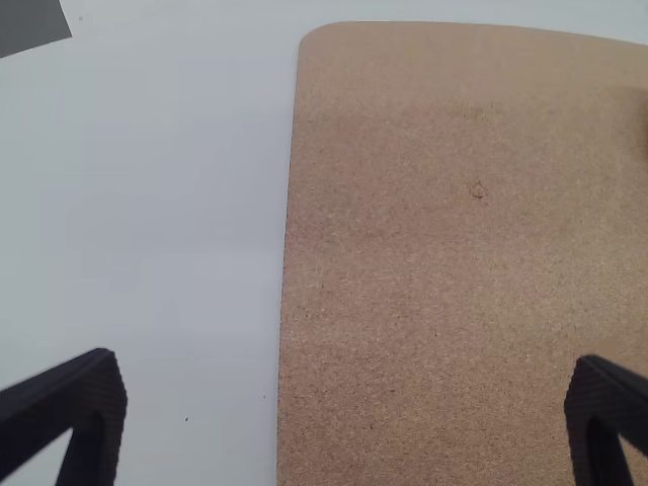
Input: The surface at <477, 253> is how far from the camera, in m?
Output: 0.324 meters
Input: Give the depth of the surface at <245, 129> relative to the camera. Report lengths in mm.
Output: 382 millimeters
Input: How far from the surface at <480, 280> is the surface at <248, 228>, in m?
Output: 0.142 meters
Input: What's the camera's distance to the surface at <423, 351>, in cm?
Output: 29.3 centimeters
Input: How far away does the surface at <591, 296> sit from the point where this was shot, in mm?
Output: 306 millimeters
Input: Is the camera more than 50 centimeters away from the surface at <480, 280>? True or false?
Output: False
